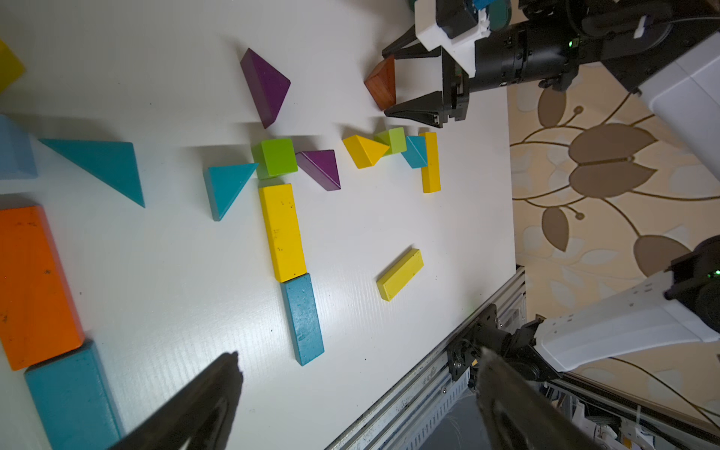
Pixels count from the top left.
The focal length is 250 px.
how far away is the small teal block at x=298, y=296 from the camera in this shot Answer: 26.3 cm
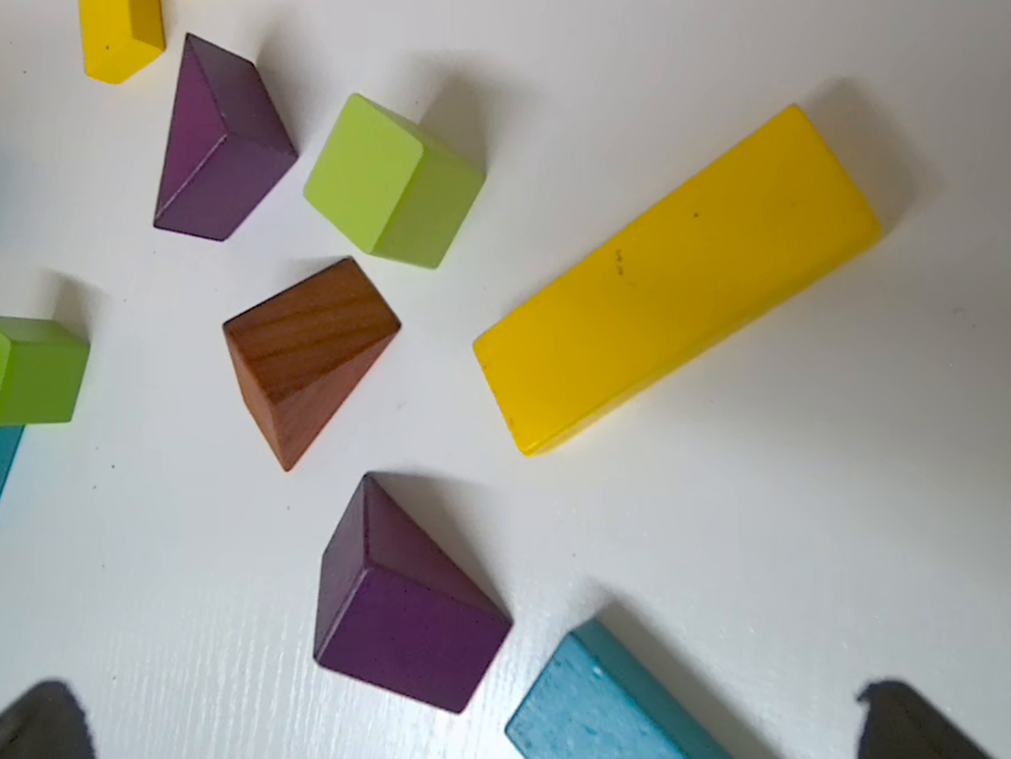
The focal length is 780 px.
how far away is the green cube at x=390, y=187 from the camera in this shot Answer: 19.2 cm
